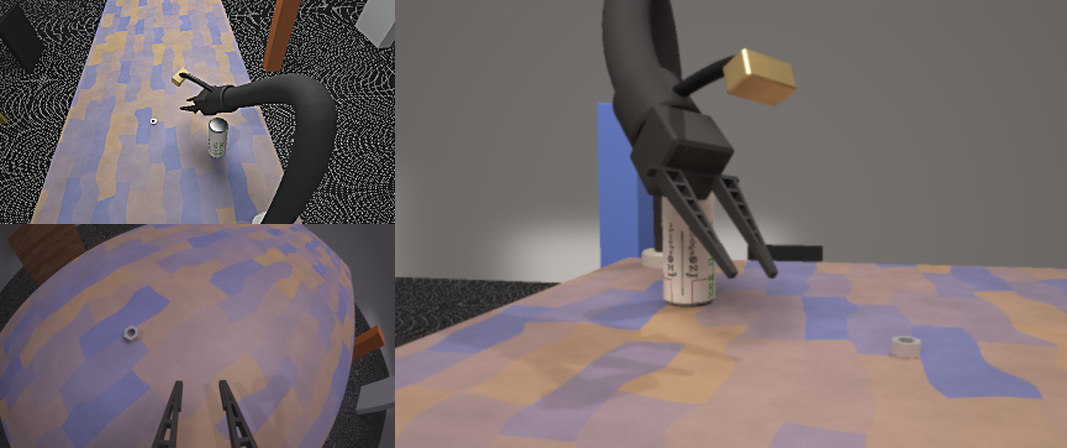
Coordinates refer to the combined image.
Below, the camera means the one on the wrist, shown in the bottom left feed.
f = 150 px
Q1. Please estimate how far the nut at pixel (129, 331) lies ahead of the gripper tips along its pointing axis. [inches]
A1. 3.3 inches

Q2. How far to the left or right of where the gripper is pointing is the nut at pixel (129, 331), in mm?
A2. Left: 97 millimeters

